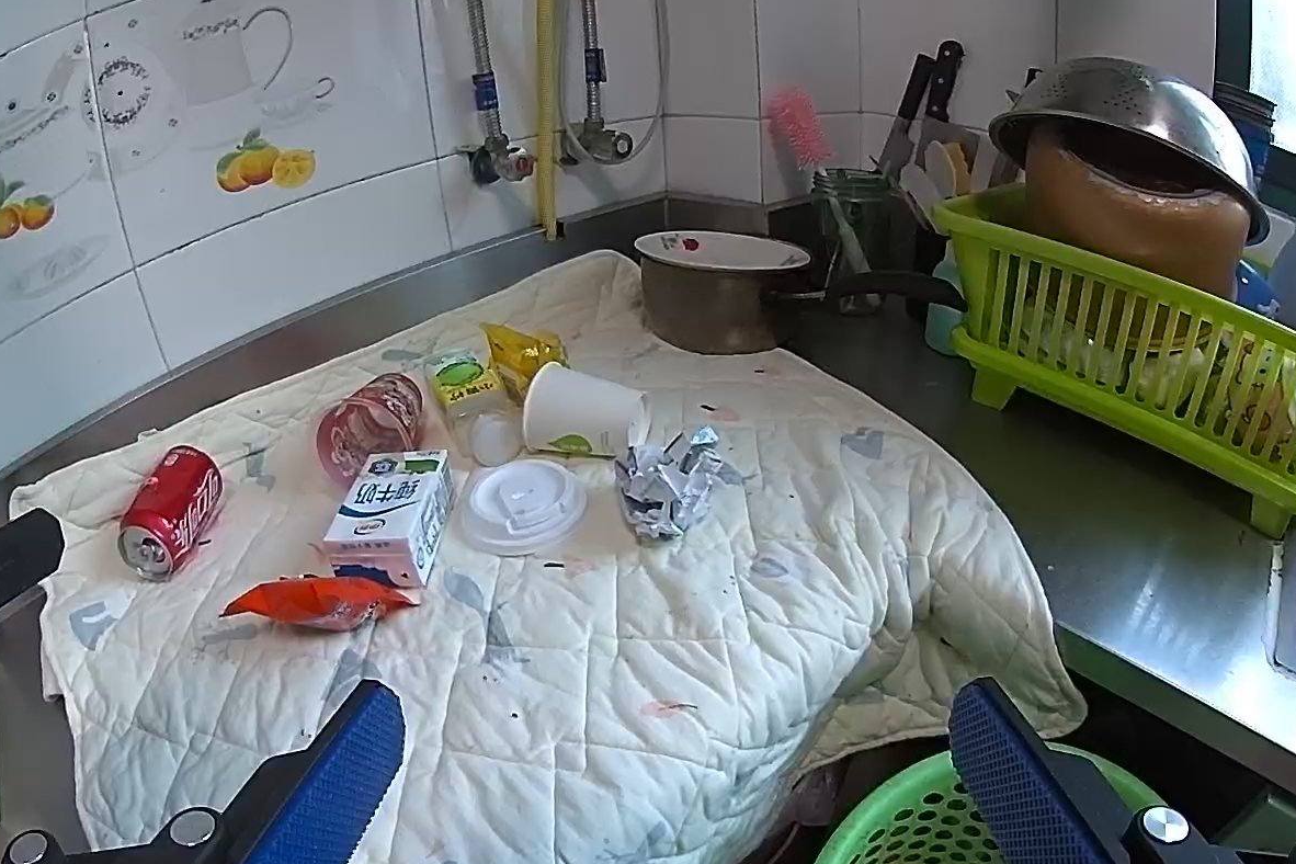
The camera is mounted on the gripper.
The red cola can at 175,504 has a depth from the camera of 432 millimeters.
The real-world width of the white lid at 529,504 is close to 89 millimeters.
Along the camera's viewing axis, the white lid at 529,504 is 460 millimeters out.
